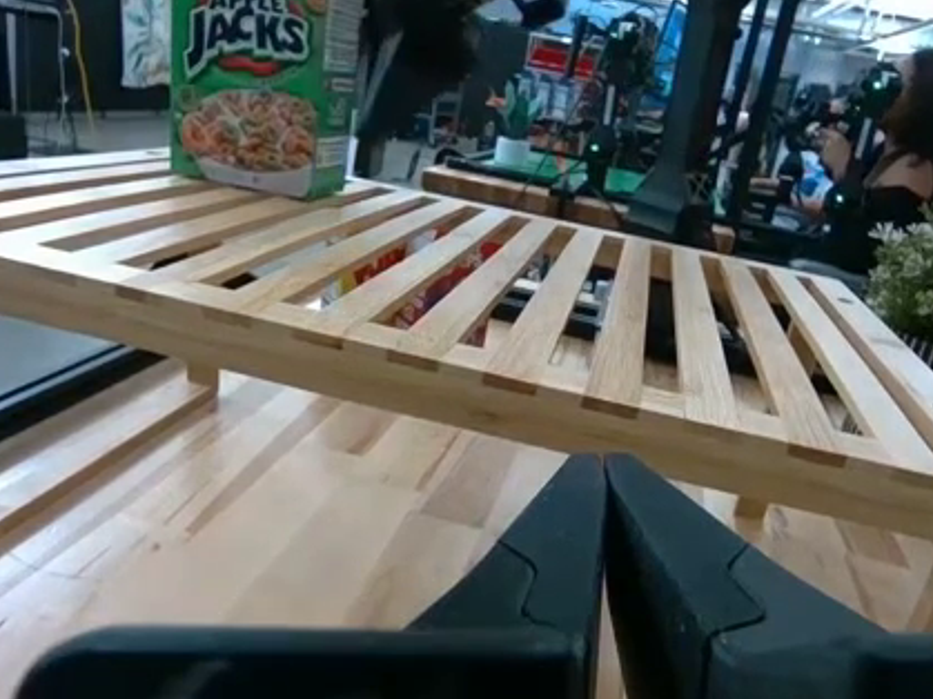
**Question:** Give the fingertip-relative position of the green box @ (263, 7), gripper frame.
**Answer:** 5.3 inches to the left, 3.7 inches up, 10.0 inches forward

